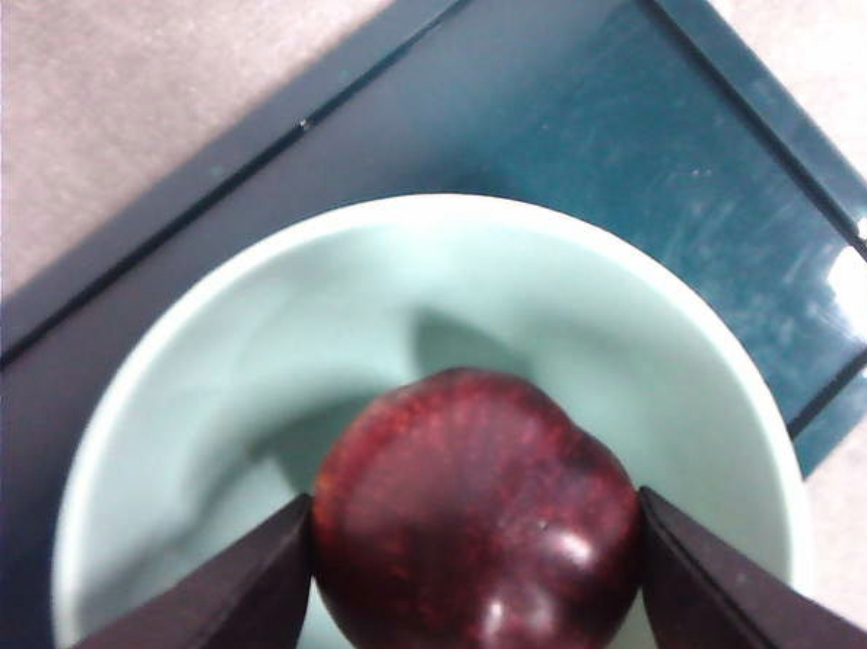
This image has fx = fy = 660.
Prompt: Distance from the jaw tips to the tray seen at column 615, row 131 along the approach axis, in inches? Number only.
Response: 3.3

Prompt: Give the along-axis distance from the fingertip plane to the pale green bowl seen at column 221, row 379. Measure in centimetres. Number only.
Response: 1.0

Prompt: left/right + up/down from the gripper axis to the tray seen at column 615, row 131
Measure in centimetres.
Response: right by 3.6 and up by 6.4

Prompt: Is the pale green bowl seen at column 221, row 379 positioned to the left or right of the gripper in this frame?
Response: left

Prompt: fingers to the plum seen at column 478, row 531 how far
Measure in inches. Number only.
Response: 1.0

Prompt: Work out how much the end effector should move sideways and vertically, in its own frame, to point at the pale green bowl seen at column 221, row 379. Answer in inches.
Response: left by 1.9 and up by 0.9

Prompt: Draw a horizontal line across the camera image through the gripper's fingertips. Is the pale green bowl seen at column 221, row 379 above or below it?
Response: above

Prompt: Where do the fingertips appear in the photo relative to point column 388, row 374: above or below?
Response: below

